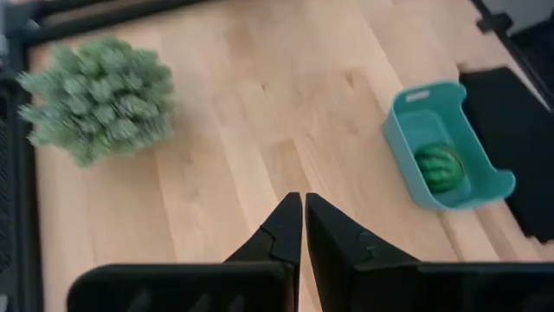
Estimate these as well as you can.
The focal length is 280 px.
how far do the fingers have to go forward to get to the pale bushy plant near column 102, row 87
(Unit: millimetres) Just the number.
175

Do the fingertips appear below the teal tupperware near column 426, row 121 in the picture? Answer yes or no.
yes

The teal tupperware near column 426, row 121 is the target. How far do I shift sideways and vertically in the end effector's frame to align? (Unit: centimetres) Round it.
right 19, then down 3

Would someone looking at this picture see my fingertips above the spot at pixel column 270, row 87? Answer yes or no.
no

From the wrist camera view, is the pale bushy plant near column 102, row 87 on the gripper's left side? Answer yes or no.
yes

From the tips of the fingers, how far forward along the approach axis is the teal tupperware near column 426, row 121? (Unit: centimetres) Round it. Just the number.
29

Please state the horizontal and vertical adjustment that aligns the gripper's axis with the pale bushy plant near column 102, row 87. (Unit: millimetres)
left 180, then up 28

